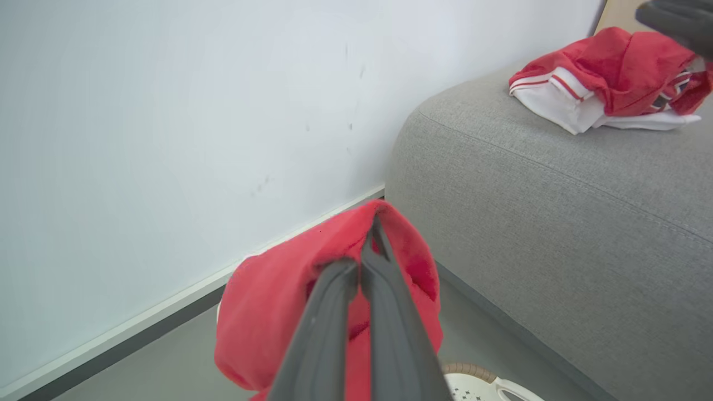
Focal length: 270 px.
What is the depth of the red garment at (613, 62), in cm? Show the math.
True size ≈ 8.9 cm
Opposite edges: (607, 115), (618, 28)
Size in pixels = √((618 − 607)² + (115 − 28)²) = 88 px
Distance = focal length × true size ÷ size in pixels = 270 × 8.9 ÷ 88 = 27.3 cm
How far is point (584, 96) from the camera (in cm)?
27.6
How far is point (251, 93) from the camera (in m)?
0.368
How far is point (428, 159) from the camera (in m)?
0.392
